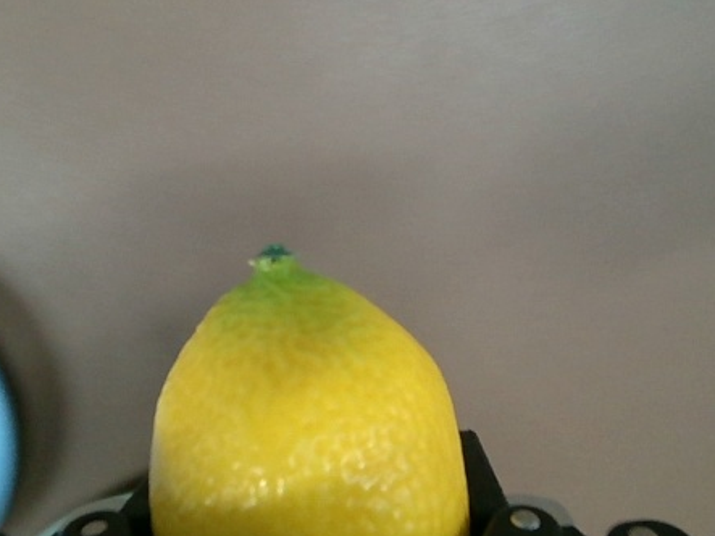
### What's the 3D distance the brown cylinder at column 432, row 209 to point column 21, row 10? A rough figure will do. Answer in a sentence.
I can't see the brown cylinder here.

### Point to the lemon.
column 310, row 457

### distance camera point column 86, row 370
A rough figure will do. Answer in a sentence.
It's about 34 cm away.

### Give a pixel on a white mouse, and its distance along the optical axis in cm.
I can't answer that: there isn't a white mouse in the photo.

